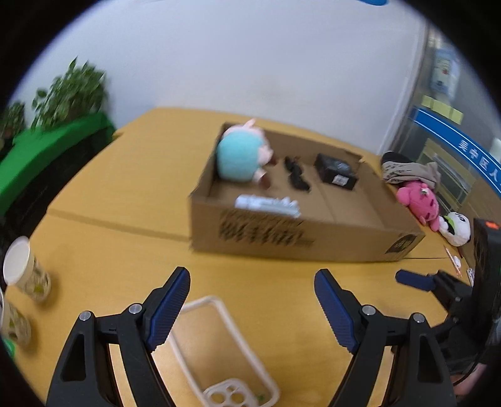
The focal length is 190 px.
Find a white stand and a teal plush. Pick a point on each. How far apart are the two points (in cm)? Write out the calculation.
White stand: at (266, 203), depth: about 32.4 cm
Teal plush: at (239, 158), depth: about 33.3 cm
Offset in the image plane: about 9.4 cm
Depth offset = 33.3 - 32.4 = 0.9 cm
Straight-line distance = sqrt(offset in the image plane^2 + depth offset^2) = sqrt(9.4^2 + 0.9^2) = 9.4 cm
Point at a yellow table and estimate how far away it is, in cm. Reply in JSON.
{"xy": [109, 250], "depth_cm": 22.4}
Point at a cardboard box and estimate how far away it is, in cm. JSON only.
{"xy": [300, 237], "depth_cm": 24.8}
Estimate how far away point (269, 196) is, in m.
0.38
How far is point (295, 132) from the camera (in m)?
0.80
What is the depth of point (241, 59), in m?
0.65
